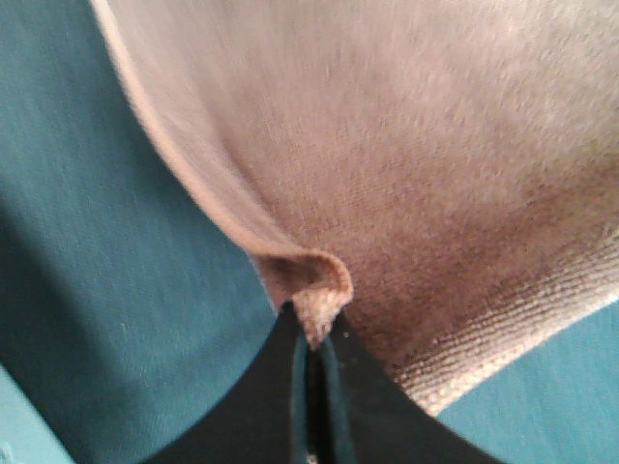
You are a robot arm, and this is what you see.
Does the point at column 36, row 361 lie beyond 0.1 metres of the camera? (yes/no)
Yes
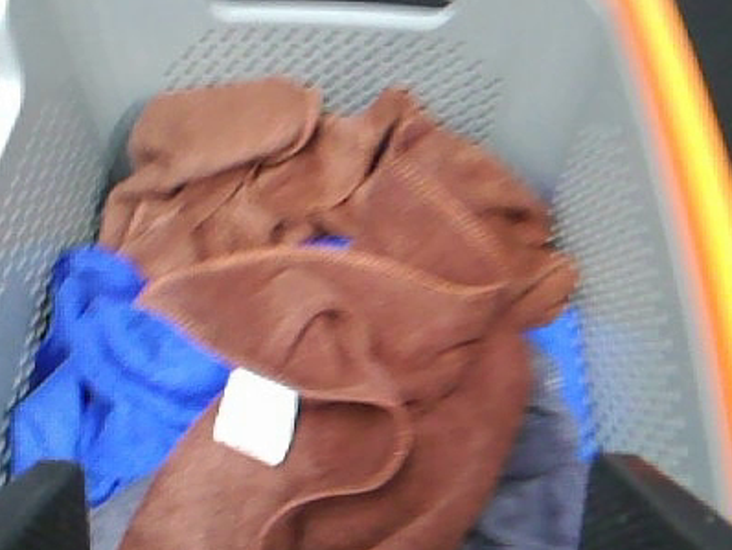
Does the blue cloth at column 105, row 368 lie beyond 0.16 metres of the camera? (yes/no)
Yes
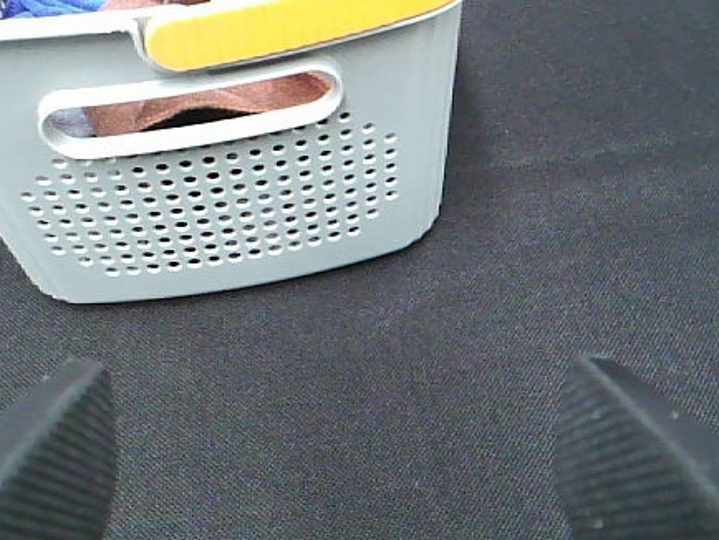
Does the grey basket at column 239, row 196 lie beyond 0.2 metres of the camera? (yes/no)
Yes
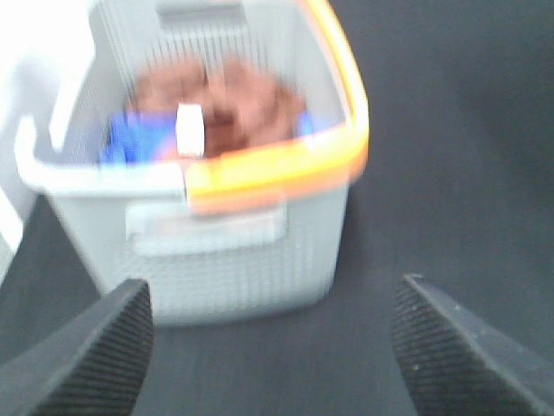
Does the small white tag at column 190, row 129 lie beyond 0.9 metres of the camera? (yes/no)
No
